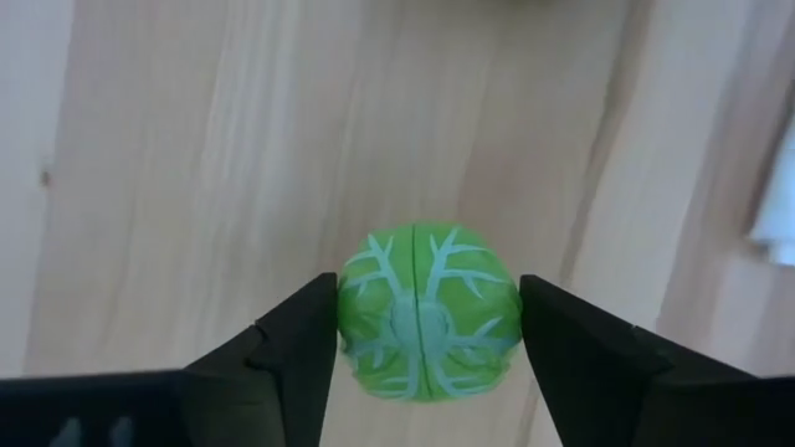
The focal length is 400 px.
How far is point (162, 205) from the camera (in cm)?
13.7
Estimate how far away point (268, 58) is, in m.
0.139
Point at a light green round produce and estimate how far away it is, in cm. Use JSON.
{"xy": [429, 296], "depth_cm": 8.6}
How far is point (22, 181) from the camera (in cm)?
13.2
